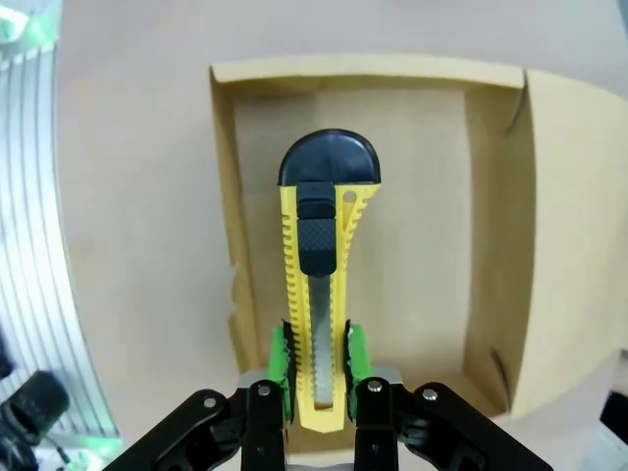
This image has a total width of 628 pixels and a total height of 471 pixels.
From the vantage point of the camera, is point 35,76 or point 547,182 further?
point 35,76

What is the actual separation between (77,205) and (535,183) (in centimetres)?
33.4

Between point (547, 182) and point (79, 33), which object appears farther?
point (79, 33)

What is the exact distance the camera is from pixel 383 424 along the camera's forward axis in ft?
0.280

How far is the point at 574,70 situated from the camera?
0.254m

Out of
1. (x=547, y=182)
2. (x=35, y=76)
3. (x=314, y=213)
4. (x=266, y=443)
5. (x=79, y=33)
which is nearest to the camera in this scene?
(x=266, y=443)

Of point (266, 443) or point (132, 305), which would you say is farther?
point (132, 305)

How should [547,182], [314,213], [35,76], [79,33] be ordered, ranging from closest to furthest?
[314,213], [547,182], [79,33], [35,76]

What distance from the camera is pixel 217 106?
0.579ft

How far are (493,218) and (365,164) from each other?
0.176m

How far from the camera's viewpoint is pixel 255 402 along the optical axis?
9.4 centimetres

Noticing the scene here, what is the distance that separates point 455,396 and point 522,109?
178 mm

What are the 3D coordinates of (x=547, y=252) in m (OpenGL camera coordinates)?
(0.145, -0.005, -0.189)

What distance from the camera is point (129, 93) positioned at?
0.236 m

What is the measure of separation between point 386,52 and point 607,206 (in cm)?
20.6

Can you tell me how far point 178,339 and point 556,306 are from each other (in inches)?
11.30

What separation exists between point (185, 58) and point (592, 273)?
343mm

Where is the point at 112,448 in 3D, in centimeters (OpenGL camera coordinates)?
(-31.8, -32.2, -43.3)

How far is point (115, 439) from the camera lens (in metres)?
0.437

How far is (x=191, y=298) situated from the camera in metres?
0.268

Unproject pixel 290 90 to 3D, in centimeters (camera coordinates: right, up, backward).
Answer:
(-1.6, 10.5, -22.9)

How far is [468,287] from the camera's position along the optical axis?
0.280m

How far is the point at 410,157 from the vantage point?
10.22 inches
